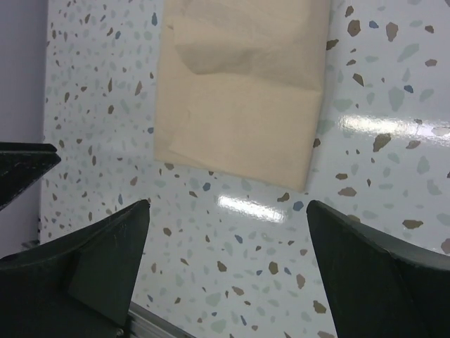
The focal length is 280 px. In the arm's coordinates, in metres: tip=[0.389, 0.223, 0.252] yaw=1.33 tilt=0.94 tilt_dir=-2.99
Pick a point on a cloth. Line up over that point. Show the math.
Cloth: at (240, 91)
Going straight down, the gripper lands at: (315, 182)
Gap right in the picture ≈ -0.091 m
Gap up in the picture ≈ 0.120 m
Picture right, in the arm's axes = (cos(yaw), sin(yaw)) = (cos(1.33), sin(1.33)) = (0.238, 0.971)
Picture up, in the arm's axes = (-sin(yaw), cos(yaw)) = (-0.971, 0.238)
Move = gap right * picture right + gap up * picture up = -0.091 * (0.238, 0.971) + 0.120 * (-0.971, 0.238) = (-0.138, -0.060) m
New position = tip + move = (0.389, 0.223) + (-0.138, -0.060) = (0.251, 0.163) m
Distance to move = sqrt((-0.138)^2 + (-0.060)^2) = 0.150 m
Lined up already (within 0.02 m)? 0.150 >= 0.02, so no
